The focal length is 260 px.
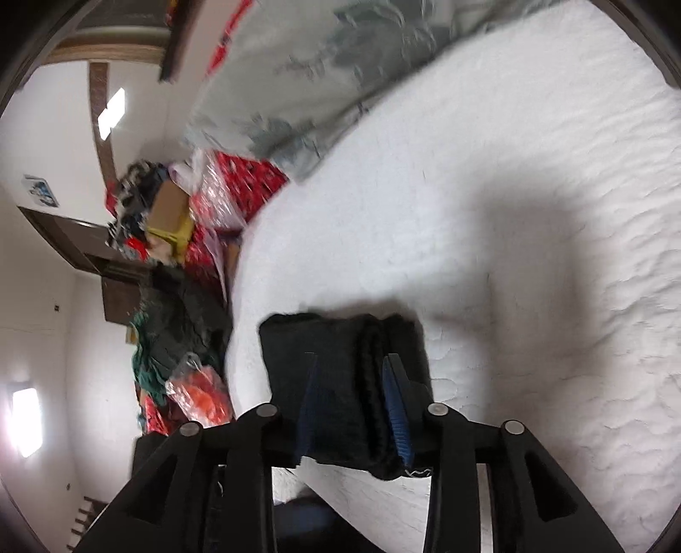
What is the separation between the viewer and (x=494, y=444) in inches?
2.44

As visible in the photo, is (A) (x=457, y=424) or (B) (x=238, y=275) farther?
(B) (x=238, y=275)

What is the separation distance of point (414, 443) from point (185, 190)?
1.180 meters

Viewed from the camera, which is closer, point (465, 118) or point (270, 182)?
point (465, 118)

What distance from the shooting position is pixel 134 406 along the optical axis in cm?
298.7

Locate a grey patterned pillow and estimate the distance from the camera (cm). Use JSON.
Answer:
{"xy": [307, 85], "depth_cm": 27.1}

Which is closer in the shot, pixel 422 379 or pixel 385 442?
pixel 385 442

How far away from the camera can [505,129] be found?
141mm

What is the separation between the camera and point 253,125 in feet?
1.105

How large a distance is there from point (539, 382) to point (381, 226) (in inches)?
7.26

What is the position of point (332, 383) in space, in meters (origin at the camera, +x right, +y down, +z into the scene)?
(-0.009, 0.066, 0.180)

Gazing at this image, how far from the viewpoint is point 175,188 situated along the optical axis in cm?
88.4

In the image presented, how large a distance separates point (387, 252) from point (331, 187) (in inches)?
7.00

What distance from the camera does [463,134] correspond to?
174 millimetres

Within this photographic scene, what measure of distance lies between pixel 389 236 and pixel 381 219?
0.96 inches

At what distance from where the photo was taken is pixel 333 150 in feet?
1.261

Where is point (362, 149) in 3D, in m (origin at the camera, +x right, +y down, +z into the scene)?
(0.022, -0.182, 0.301)

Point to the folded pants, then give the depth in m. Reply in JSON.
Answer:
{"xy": [341, 383], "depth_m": 0.174}

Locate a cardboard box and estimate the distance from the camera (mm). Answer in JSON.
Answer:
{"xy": [170, 204], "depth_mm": 876}

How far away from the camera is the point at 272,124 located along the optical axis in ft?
1.120
